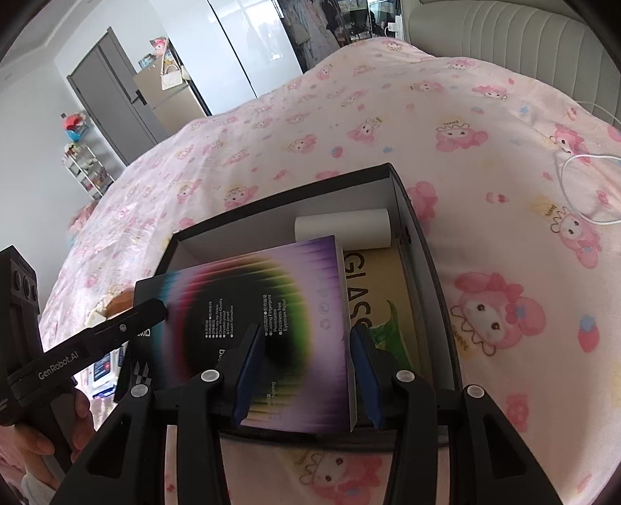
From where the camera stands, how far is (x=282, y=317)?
128mm

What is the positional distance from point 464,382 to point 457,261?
0.112 metres

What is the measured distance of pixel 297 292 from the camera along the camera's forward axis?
13.1 centimetres

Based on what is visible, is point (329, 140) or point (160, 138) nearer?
point (329, 140)

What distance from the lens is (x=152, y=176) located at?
814 mm

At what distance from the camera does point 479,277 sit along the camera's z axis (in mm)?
183

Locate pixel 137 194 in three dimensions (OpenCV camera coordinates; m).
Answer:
(-0.694, -0.246, 0.796)

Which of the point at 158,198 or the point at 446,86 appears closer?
the point at 446,86

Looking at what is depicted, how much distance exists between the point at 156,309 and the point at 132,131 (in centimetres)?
306.2

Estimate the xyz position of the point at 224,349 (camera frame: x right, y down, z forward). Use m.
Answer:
(-0.051, 0.057, 0.132)

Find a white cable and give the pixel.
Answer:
(566, 196)

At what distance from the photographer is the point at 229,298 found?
144 millimetres

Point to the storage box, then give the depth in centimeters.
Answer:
(282, 200), 27.0 centimeters

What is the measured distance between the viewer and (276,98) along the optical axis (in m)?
0.896

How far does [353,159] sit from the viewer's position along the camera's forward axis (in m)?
0.407

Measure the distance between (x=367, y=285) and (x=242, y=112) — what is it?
3.142 feet

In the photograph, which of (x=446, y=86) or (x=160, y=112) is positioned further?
(x=160, y=112)

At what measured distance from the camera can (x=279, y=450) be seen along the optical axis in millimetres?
185

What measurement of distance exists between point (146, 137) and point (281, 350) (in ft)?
10.068
